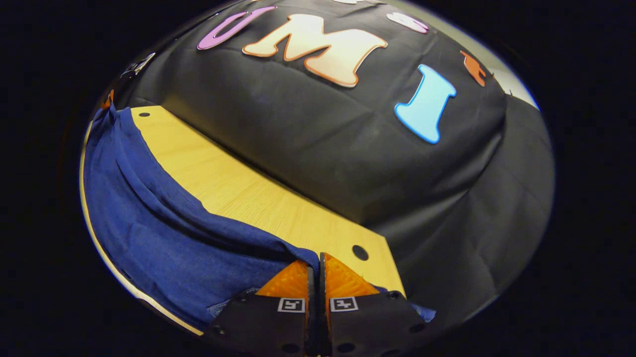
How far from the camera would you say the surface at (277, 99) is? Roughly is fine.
33 cm.

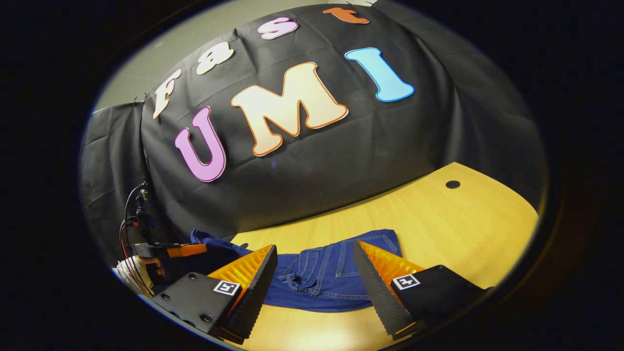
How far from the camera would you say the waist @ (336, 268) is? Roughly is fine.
27 cm.

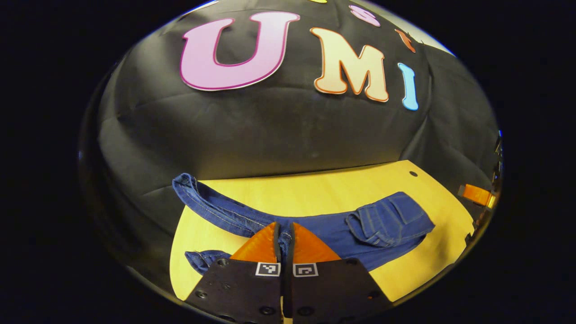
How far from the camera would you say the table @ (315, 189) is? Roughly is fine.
45 cm.

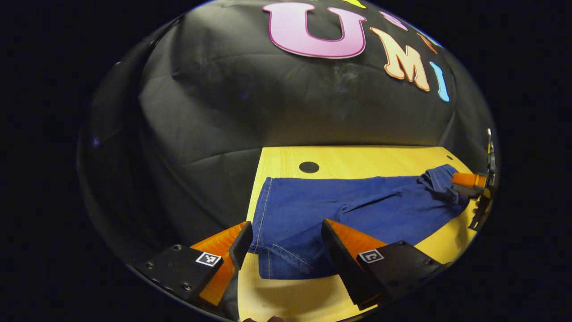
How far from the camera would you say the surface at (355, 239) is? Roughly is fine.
9 cm.

